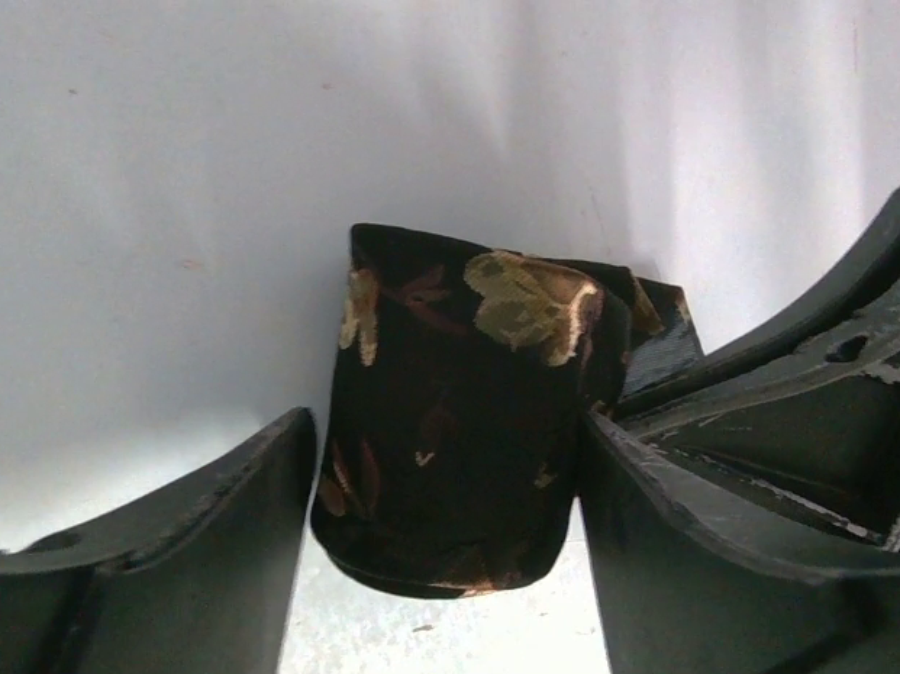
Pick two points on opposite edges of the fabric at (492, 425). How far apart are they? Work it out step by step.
Real size ~ 7.1 cm
Opposite edges: (463, 594), (523, 256)
Size in pixels = sqrt((523 - 463)**2 + (594 - 256)**2) = 343 px
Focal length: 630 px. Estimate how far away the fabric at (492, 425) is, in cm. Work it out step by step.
Depth = focal length * real size / size in pixels = 630 * 7.1 / 343 = 13.0 cm
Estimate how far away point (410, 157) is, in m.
0.169
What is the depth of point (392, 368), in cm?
12.7
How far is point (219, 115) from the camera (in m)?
0.139
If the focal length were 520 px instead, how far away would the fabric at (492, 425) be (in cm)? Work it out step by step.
Depth = focal length * real size / size in pixels = 520 * 7.1 / 343 = 10.8 cm
